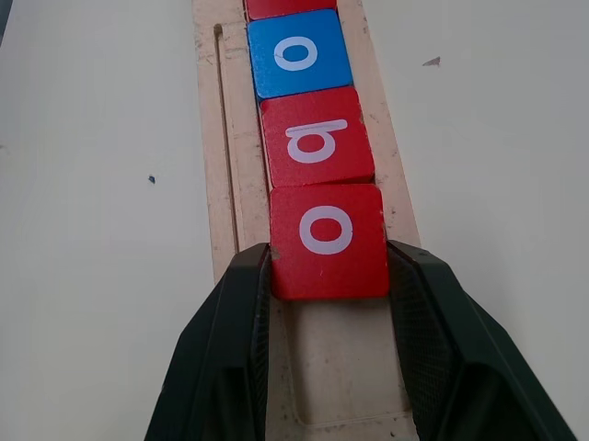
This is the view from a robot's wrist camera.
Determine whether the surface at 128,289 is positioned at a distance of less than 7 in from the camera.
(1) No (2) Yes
2
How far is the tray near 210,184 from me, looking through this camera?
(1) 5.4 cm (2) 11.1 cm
2
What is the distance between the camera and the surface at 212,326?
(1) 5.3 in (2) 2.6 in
2
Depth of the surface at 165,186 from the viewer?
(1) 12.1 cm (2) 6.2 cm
1
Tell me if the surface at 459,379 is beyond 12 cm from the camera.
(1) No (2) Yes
1
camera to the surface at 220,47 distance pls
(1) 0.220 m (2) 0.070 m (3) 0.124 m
3
